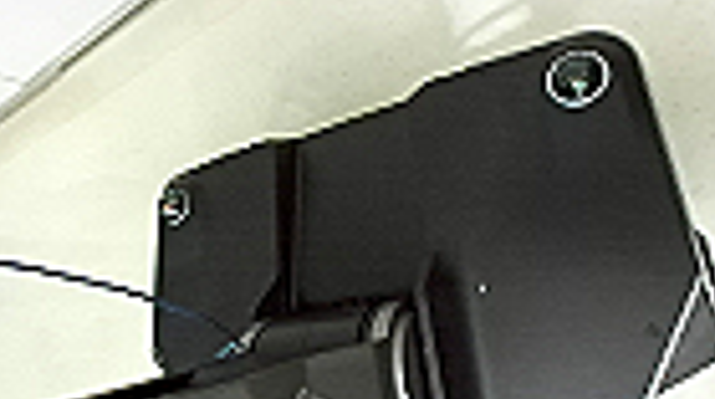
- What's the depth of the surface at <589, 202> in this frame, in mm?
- I'd estimate 404 mm.
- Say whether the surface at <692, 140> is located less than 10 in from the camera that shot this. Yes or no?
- no
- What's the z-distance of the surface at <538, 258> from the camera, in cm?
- About 41.2 cm.
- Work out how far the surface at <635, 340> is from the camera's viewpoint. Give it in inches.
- The depth is 14.3 in.
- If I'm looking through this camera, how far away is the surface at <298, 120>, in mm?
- The depth is 924 mm.
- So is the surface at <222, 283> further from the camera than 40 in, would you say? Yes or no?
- no
